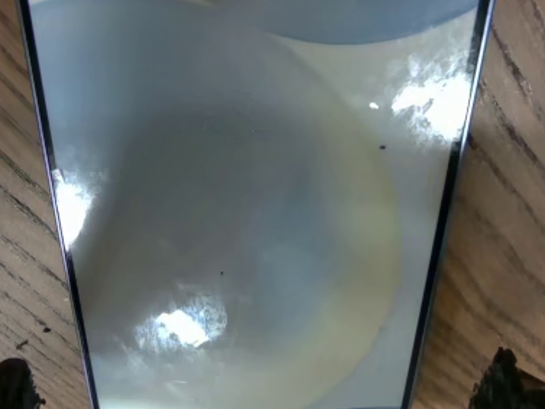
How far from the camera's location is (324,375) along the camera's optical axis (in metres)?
0.108

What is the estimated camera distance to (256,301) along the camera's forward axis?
0.102m

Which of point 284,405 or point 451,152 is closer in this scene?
point 451,152

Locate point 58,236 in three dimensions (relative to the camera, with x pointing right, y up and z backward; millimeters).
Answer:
(-47, -7, -102)

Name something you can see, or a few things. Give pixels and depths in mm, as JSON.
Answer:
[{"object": "phone", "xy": [256, 205], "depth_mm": 94}]

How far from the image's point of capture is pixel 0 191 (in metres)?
0.098

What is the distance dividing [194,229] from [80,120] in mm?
30

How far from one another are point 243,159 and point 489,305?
6.4cm

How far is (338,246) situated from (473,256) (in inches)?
1.17

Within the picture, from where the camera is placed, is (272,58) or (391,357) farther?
(391,357)

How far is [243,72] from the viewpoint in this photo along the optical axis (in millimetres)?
84

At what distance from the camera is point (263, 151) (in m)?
0.089

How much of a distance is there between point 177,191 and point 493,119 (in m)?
0.062

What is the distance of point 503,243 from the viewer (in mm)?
99

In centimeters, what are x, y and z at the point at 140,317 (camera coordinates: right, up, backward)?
(-3.0, -2.6, -10.5)

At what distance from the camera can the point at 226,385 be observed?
0.361 ft

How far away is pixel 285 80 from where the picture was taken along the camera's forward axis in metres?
0.084
